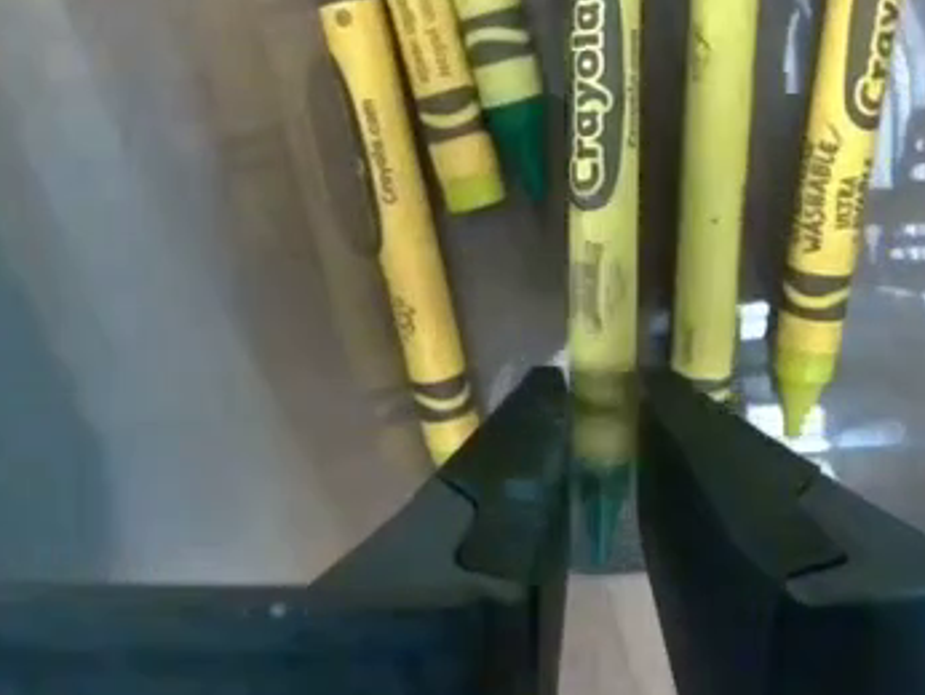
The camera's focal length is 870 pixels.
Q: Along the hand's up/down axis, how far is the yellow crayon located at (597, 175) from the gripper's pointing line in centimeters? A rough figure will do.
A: 3 cm up
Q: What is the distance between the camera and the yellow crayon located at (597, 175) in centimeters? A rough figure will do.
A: 10 cm
